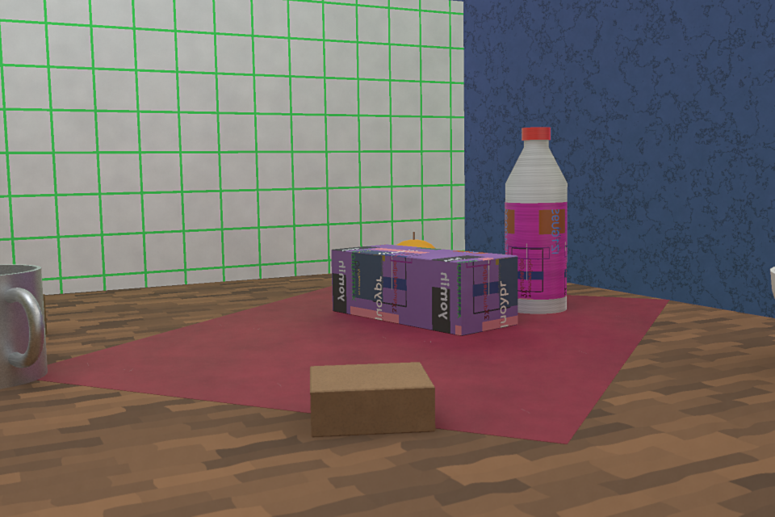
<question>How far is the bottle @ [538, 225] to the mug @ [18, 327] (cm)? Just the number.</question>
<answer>50.7</answer>
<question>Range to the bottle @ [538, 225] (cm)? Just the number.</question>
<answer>86.5</answer>
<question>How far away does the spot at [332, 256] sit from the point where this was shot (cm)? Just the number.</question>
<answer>90.3</answer>
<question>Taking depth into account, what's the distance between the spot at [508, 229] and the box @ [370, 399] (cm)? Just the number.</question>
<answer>44.7</answer>
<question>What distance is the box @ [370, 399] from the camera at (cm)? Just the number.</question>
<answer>47.8</answer>
